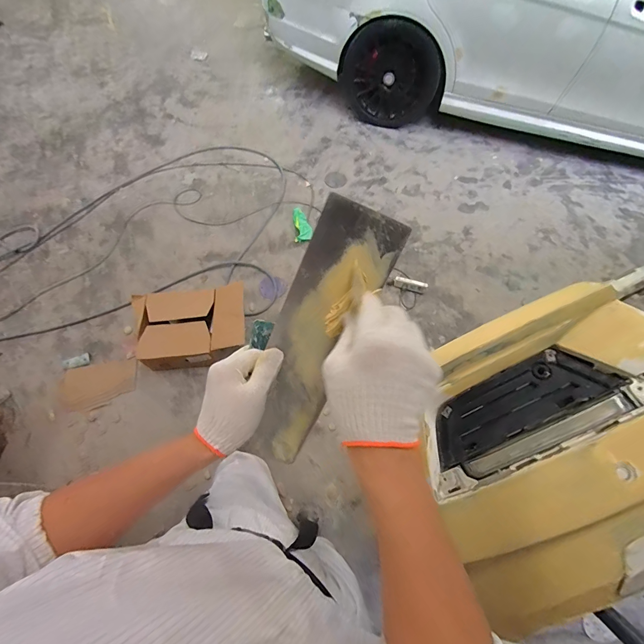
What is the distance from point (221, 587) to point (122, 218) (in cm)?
208.0

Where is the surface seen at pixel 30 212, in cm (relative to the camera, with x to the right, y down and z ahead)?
(-167.9, -63.1, 187.8)

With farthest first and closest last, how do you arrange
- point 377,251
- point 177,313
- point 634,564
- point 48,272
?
1. point 48,272
2. point 177,313
3. point 634,564
4. point 377,251

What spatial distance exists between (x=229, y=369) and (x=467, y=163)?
95.81 inches

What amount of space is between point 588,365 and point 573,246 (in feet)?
5.885

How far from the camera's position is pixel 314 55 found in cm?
218.9

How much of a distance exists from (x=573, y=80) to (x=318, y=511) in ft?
8.861

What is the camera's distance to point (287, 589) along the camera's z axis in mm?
357

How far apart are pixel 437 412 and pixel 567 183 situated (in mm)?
2374

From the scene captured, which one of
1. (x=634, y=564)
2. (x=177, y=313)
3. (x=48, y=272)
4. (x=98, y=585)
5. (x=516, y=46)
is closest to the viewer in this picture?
(x=98, y=585)

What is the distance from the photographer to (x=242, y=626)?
0.287 meters

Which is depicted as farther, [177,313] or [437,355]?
[177,313]

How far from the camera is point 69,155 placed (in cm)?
210.5

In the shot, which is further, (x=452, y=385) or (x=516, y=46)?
(x=516, y=46)

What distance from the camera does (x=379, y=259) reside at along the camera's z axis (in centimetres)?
36.3

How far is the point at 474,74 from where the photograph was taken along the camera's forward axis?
1.990m

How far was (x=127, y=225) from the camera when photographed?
73.56 inches

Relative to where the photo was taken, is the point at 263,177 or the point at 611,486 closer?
the point at 611,486

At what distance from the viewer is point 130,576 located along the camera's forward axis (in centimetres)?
27.3

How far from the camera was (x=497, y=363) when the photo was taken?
0.536 metres

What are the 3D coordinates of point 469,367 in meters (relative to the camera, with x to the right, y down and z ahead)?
(0.246, 0.075, 0.543)

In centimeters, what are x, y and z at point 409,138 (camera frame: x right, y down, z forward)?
(62.3, -130.2, 231.4)

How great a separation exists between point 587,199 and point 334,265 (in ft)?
8.311
